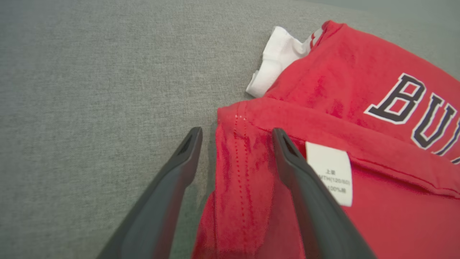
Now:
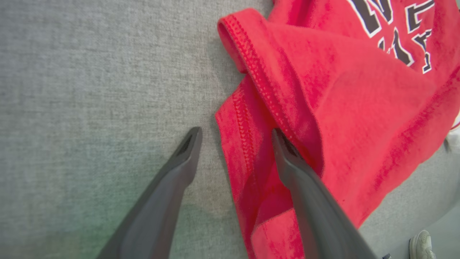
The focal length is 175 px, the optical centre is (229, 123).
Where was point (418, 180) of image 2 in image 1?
out of view
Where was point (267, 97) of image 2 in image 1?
moved
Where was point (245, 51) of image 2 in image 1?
moved
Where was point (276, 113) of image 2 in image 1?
moved
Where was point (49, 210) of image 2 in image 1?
out of view
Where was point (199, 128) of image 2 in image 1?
moved
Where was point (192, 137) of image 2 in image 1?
on the gripper
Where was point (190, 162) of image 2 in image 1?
on the gripper
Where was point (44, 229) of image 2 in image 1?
out of view
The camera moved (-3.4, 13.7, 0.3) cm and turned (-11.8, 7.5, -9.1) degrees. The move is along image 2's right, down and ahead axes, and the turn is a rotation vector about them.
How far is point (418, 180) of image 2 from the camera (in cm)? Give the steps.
Same point in image 1: out of view, so can't triangulate
Depth by eye ≈ 18.0 cm
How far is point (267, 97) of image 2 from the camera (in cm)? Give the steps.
Same point in image 1: it moved, so can't triangulate
Depth by eye ≈ 8.4 cm
